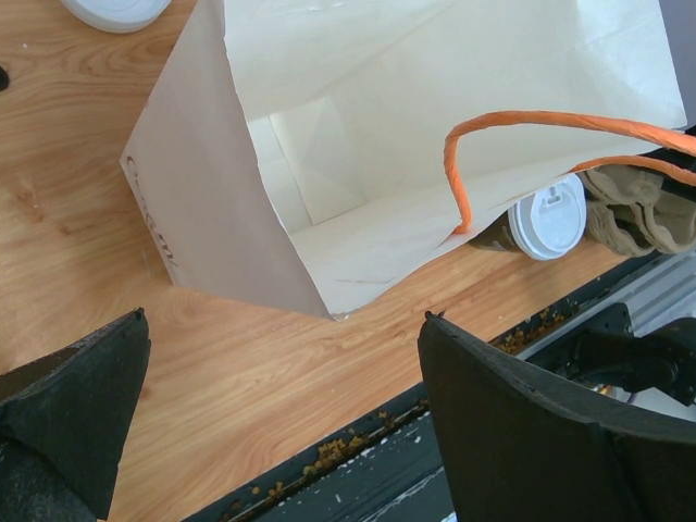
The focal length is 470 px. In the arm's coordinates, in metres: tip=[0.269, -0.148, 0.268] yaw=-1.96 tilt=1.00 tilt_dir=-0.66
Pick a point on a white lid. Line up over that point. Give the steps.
White lid: pixel (546, 214)
Where the gripper would land: (163, 301)
Offset right in the image ≈ 0.324 m
Offset up in the image ≈ 0.081 m
Image right, in the arm's axes = (cos(yaw), sin(yaw)) = (cos(-1.96), sin(-1.96)) = (-0.379, -0.925)
Image up, in the arm's axes = (-sin(yaw), cos(yaw)) = (0.925, -0.379)
Move = offset right · image right + offset up · image up = 0.324 · (-0.379, -0.925) + 0.081 · (0.925, -0.379) = (-0.048, -0.330) m
Goal = tip + move = (0.269, -0.148) + (-0.048, -0.330) = (0.221, -0.478) m
Distance to move = √((-0.048)² + (-0.330)²) = 0.333 m
Lined up before moving (within 0.02 m)? 0.333 ≥ 0.02, so no
